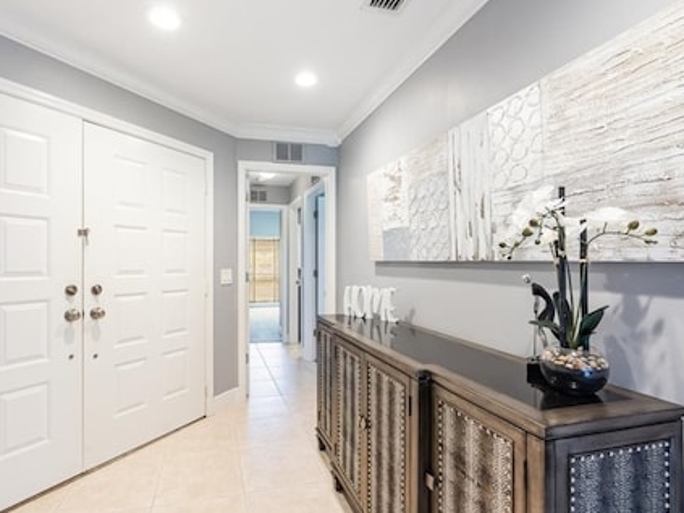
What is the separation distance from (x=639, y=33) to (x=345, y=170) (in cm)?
260

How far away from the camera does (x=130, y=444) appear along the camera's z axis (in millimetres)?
2498

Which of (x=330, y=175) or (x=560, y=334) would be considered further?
(x=330, y=175)

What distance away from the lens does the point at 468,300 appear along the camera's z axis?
1.95 meters

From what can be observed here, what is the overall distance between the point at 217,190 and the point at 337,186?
1.14 m

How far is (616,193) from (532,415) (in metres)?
0.69

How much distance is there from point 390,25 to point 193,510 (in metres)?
2.68

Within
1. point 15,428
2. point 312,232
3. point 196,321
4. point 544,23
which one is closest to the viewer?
point 544,23

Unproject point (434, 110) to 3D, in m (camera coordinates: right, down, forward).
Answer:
(0.46, -0.76, 2.25)

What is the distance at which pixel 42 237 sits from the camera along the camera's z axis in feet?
6.62

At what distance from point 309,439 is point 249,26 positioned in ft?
8.63

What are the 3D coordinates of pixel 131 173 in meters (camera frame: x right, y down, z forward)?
(-1.40, -0.54, 2.54)

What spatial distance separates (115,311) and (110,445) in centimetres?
85

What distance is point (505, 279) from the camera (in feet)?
5.65

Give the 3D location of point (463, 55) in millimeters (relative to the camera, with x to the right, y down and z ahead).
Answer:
(544, -933, 2019)

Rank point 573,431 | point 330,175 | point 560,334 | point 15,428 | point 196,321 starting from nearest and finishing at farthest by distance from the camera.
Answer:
point 573,431
point 560,334
point 15,428
point 196,321
point 330,175

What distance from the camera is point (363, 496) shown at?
5.94ft

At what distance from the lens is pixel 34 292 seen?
1.97 m

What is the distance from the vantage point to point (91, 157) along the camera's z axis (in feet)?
7.51

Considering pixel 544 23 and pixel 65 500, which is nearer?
pixel 544 23

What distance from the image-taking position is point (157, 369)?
2.72 metres

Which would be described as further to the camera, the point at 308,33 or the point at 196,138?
the point at 196,138

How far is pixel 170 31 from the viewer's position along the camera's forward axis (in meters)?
2.10
